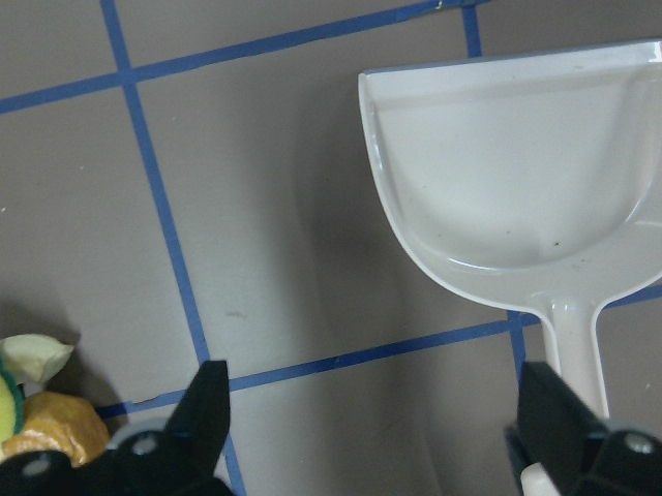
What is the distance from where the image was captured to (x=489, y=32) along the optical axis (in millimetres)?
344

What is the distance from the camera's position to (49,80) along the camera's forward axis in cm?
33.9

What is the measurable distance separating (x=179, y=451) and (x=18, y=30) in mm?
364

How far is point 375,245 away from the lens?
0.358m

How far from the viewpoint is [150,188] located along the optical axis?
1.145 ft

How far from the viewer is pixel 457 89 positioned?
0.340 metres

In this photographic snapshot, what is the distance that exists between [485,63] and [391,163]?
0.318 feet

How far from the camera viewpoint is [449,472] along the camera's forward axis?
1.245 ft

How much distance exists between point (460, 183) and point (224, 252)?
0.181m

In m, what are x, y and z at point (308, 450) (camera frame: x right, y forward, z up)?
(-0.021, 0.376, -0.160)

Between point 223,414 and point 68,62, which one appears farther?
point 68,62

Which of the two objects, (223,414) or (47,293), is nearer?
(223,414)

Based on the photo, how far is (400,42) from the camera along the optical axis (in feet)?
1.124

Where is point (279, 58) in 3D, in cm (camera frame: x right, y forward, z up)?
(-4.0, 34.0, 13.4)

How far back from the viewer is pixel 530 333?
36.9 centimetres

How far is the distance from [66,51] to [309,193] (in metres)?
0.198

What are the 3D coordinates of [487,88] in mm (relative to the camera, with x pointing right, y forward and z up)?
(109, 342, 114)

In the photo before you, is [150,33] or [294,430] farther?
[294,430]

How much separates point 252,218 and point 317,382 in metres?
0.135

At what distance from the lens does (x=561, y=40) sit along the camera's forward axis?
347 millimetres

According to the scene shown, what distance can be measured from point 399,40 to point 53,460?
33.0 cm
